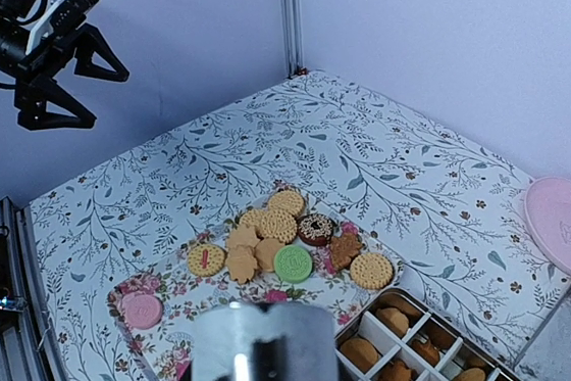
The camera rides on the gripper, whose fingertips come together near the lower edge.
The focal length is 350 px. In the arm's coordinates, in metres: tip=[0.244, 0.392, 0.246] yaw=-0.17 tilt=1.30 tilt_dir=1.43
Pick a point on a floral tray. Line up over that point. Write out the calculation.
Floral tray: at (161, 348)
Spot straight below the gripper: (265, 369)
Gap right in the image ≈ -0.134 m
Gap up in the image ≈ 0.107 m
Image right, in the arm's axes = (cos(yaw), sin(yaw)) = (cos(-0.17), sin(-0.17)) = (0.986, -0.169)
Image up, in the arm's axes = (-sin(yaw), cos(yaw)) = (0.169, 0.986)
Move = gap right * image right + gap up * image up = -0.134 * (0.986, -0.169) + 0.107 * (0.169, 0.986) = (-0.114, 0.128) m
New position = tip + move = (0.244, 0.392) + (-0.114, 0.128) = (0.130, 0.520) m
Distance to move = sqrt((-0.114)^2 + 0.128^2) = 0.171 m
Lined up before the move (within 0.02 m)? 0.171 >= 0.02, so no
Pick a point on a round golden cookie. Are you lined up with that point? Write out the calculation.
Round golden cookie: at (372, 270)
Spot straight below the gripper: (265, 369)
Gap right in the image ≈ 0.098 m
Gap up in the image ≈ 0.182 m
Image right, in the arm's axes = (cos(yaw), sin(yaw)) = (cos(-0.17), sin(-0.17)) = (0.986, -0.169)
Image up, in the arm's axes = (-sin(yaw), cos(yaw)) = (0.169, 0.986)
Move = gap right * image right + gap up * image up = 0.098 * (0.986, -0.169) + 0.182 * (0.169, 0.986) = (0.127, 0.163) m
New position = tip + move = (0.244, 0.392) + (0.127, 0.163) = (0.371, 0.555) m
Distance to move = sqrt(0.127^2 + 0.163^2) = 0.207 m
Lined up (within 0.02 m)? 0.207 >= 0.02, so no
